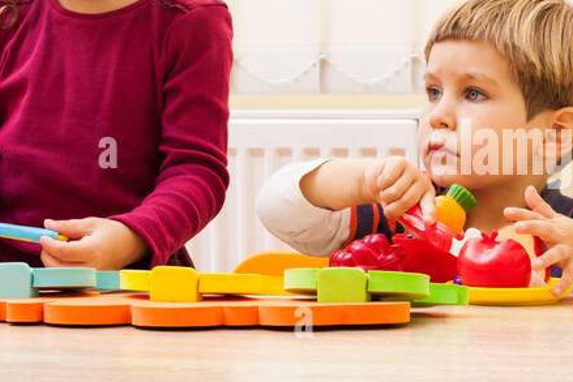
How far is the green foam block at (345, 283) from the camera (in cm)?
121.6
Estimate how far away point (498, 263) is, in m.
1.438
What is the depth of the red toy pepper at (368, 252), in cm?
134.8
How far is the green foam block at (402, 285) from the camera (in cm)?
123.7
